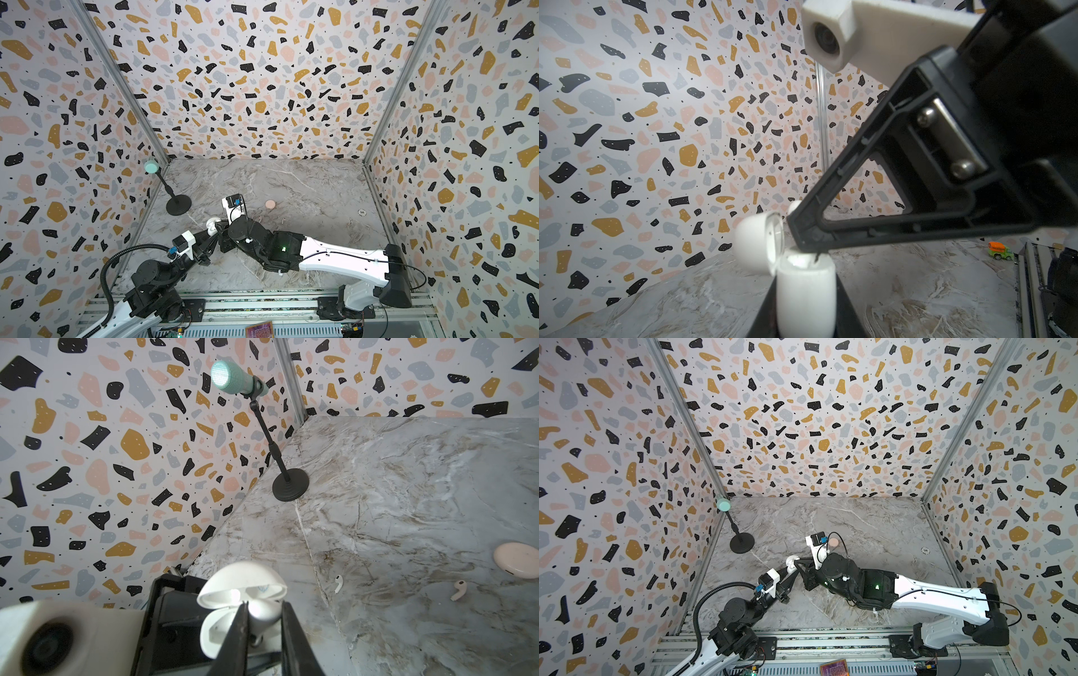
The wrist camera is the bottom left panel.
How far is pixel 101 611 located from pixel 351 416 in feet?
2.464

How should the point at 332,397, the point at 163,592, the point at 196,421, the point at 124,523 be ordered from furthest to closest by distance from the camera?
the point at 332,397, the point at 196,421, the point at 124,523, the point at 163,592

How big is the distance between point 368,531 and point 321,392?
0.516 metres

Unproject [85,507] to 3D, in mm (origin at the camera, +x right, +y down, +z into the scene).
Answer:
(-410, 5, 427)

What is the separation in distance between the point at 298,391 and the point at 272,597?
78.9 centimetres

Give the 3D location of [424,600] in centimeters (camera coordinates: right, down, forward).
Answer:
(25.8, 14.5, 30.5)

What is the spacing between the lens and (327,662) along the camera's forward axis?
31.3cm

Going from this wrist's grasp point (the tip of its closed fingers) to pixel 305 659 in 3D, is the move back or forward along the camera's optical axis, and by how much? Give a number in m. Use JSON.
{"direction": "back", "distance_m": 0.033}

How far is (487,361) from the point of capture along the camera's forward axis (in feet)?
1.314

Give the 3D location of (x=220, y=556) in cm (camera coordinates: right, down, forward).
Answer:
(-12.7, 13.7, 54.3)

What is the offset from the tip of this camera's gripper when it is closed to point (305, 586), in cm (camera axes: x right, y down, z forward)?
(8.5, 10.9, 30.2)

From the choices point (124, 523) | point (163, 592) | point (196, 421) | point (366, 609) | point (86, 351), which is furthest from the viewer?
point (196, 421)

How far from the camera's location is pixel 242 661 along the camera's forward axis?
63 mm

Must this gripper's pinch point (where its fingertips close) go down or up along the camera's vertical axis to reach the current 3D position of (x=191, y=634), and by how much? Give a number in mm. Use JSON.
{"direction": "down", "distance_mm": 42}

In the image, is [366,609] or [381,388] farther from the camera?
[381,388]

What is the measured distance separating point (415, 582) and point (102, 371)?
713mm

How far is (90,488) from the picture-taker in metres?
0.427

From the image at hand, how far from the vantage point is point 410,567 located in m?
0.338

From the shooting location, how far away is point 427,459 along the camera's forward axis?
0.443 metres

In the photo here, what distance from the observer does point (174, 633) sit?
0.439 feet

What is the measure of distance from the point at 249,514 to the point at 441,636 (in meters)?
0.466

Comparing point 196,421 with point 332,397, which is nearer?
point 196,421

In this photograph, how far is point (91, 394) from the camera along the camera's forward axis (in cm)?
39.0

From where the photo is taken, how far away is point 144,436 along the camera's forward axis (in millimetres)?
468

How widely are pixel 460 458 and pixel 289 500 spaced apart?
1.286 feet

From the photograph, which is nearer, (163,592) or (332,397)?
(163,592)

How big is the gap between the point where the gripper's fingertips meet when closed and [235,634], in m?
0.025
